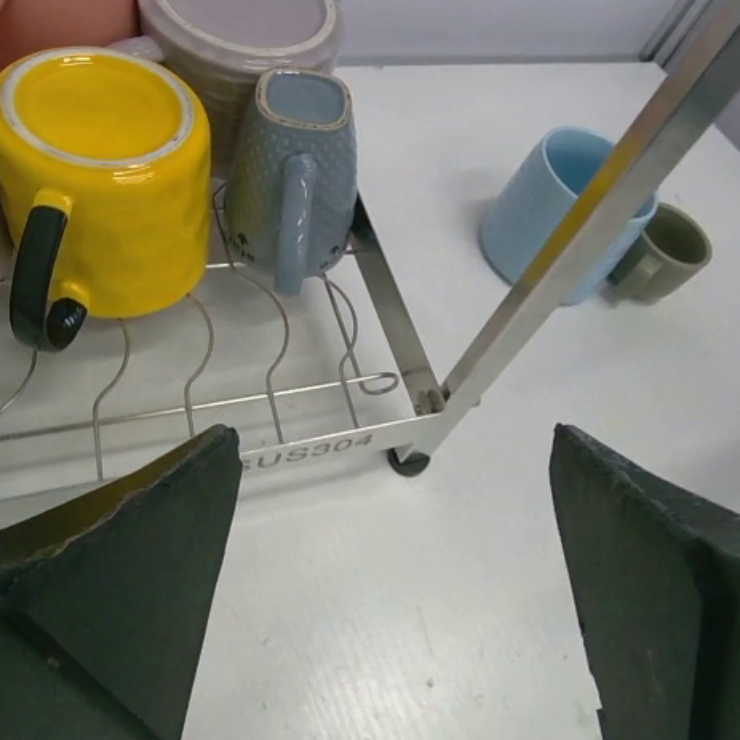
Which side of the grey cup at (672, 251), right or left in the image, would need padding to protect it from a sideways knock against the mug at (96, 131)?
Left
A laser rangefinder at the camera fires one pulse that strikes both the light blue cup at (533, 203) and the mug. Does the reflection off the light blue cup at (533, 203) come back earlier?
No
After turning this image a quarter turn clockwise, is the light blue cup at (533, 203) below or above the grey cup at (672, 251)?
Above
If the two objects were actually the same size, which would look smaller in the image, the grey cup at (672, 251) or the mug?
The grey cup
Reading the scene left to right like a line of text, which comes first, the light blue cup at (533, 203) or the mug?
The mug
